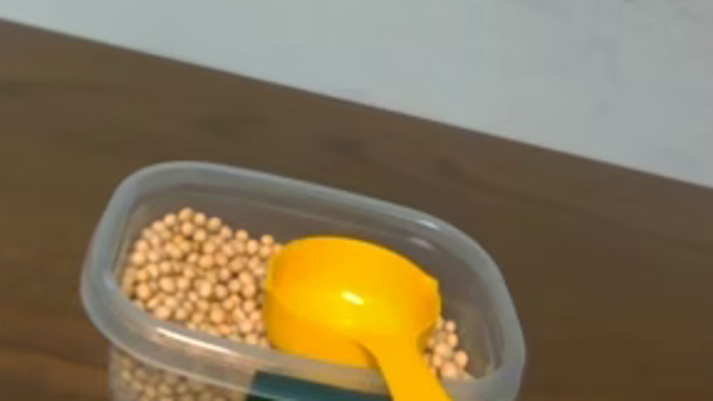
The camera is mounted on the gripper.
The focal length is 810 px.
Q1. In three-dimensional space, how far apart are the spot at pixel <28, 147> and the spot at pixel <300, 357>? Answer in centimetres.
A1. 26.6 centimeters

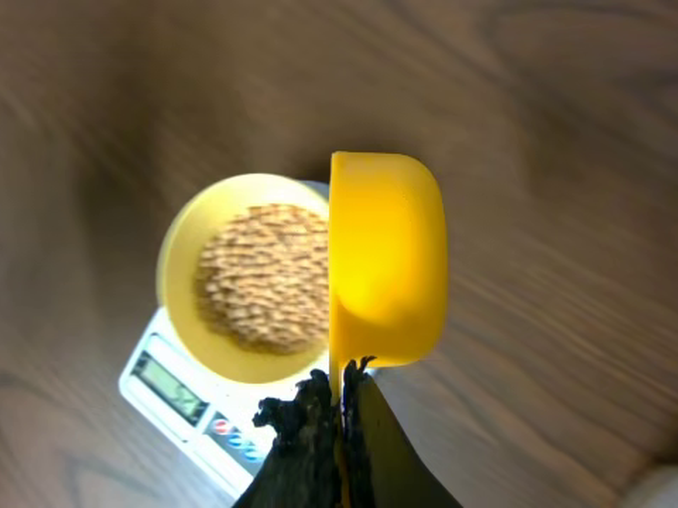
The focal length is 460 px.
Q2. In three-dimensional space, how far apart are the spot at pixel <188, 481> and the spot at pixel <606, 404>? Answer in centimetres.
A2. 29.8 centimeters

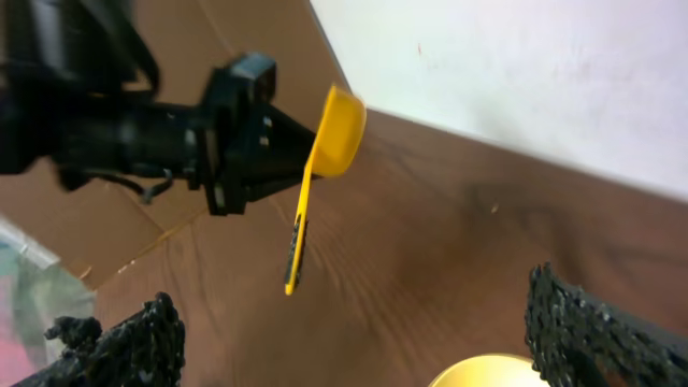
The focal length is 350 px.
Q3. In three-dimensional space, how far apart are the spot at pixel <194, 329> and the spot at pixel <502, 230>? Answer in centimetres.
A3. 49.0 centimeters

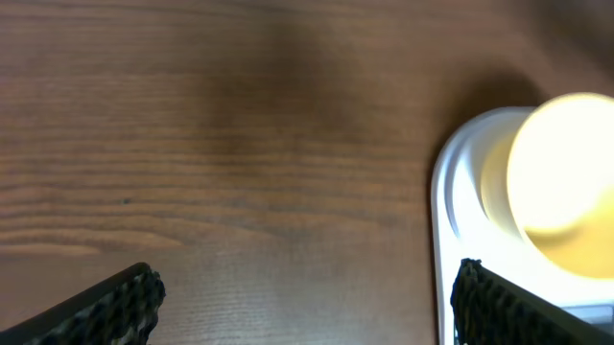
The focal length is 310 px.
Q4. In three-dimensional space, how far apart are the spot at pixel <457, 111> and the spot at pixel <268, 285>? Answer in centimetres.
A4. 22.3 centimeters

